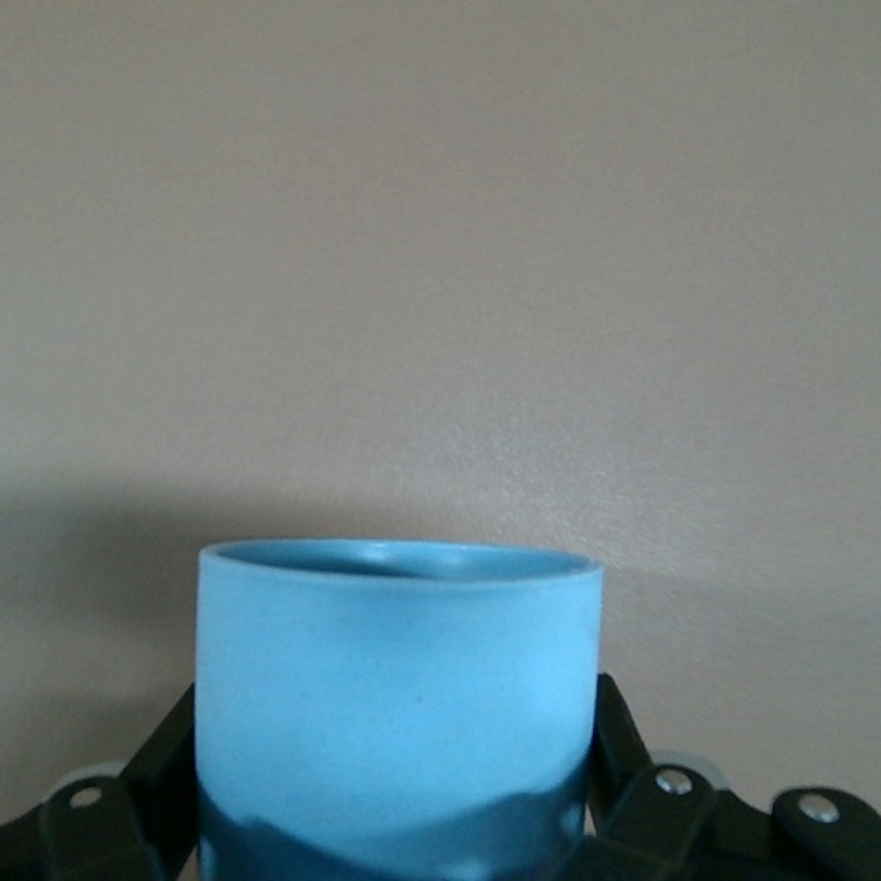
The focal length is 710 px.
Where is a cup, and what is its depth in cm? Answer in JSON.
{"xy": [399, 689], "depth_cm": 10.5}
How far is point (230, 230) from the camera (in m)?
0.210
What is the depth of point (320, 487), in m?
0.202
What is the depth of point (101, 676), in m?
0.189
